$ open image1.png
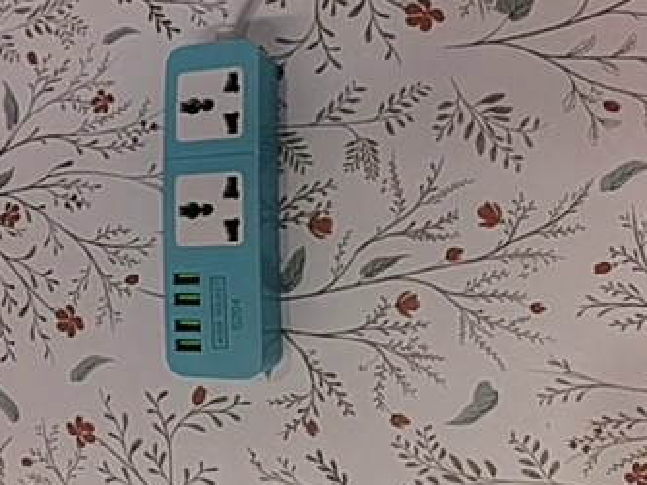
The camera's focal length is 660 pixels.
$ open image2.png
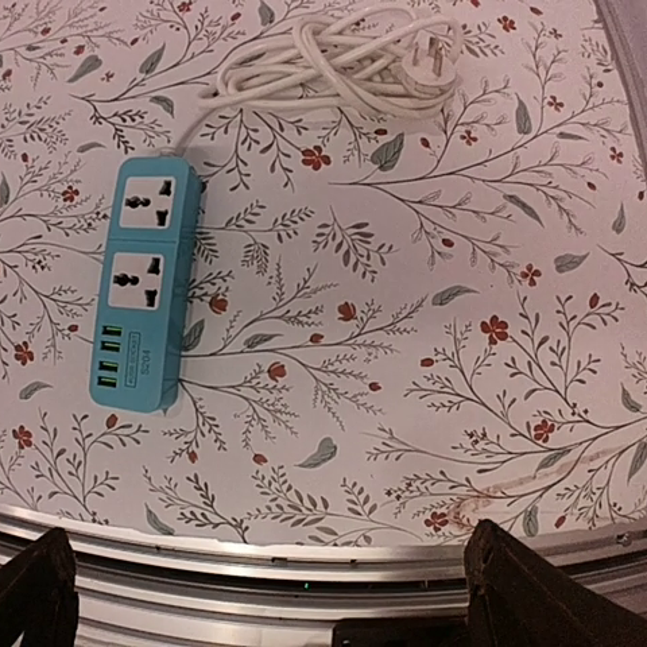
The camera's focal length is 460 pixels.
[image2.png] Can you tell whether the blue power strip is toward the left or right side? left
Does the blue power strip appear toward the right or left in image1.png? left
